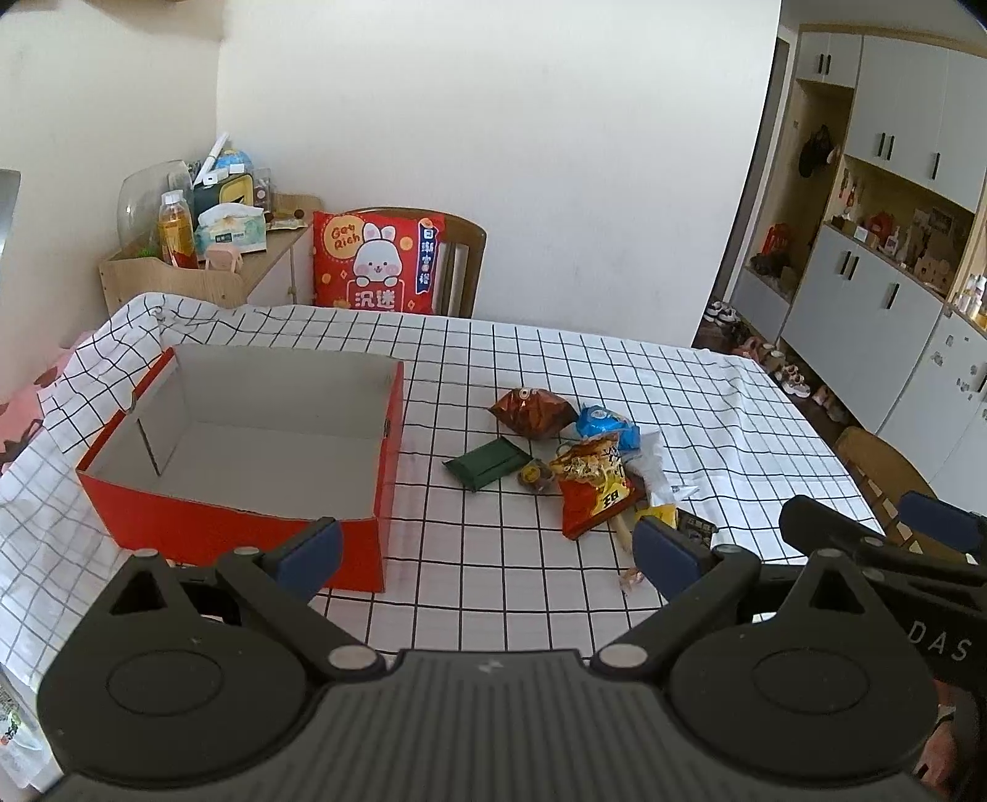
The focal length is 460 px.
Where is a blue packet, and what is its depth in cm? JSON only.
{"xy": [598, 419], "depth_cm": 54.9}
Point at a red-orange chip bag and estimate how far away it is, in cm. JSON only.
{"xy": [594, 485], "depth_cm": 43.8}
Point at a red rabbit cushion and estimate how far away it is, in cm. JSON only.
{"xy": [375, 263], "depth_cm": 115.2}
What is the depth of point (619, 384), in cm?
68.8
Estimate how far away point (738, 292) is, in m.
2.912
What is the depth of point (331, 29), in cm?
85.9
